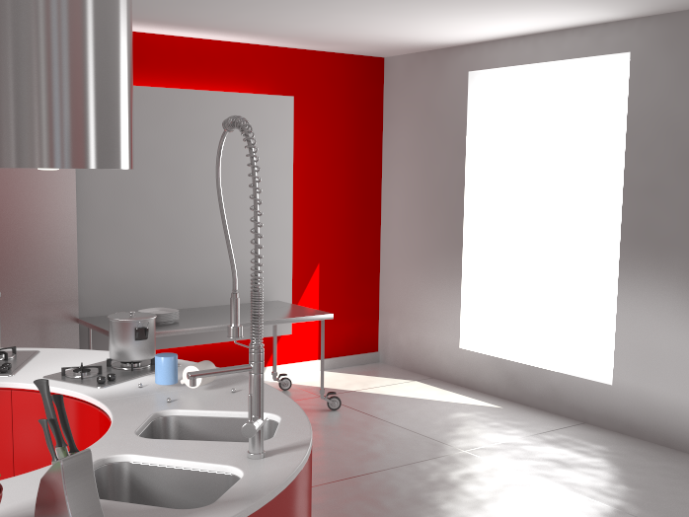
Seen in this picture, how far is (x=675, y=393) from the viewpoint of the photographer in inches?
210

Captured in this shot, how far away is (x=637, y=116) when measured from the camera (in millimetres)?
5472

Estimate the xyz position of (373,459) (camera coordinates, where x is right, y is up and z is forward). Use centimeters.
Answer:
(17, -116, 505)

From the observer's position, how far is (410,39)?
640 centimetres

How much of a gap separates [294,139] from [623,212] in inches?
103

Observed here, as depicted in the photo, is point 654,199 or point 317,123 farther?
point 317,123

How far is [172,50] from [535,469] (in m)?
3.76

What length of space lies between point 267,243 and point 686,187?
2.89 metres

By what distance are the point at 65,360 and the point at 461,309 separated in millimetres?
3877

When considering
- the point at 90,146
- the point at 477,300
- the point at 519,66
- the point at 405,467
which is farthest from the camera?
the point at 477,300

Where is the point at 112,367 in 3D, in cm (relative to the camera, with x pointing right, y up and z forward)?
(-90, -42, 336)

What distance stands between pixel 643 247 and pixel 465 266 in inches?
62.7

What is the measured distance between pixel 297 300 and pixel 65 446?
5.27 metres

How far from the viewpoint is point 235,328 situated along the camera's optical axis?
2.40 metres

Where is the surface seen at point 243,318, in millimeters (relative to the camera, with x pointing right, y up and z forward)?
(-668, -394, 5741)

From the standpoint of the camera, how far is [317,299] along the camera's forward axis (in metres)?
7.20

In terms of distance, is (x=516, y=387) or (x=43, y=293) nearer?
(x=43, y=293)

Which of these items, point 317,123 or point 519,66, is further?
point 317,123

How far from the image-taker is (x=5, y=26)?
2.95 meters

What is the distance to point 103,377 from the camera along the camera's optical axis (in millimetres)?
3105

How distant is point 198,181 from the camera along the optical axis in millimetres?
6133

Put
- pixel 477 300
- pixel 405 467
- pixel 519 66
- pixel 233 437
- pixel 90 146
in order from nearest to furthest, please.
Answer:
pixel 233 437 < pixel 90 146 < pixel 405 467 < pixel 519 66 < pixel 477 300

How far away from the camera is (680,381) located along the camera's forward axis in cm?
531
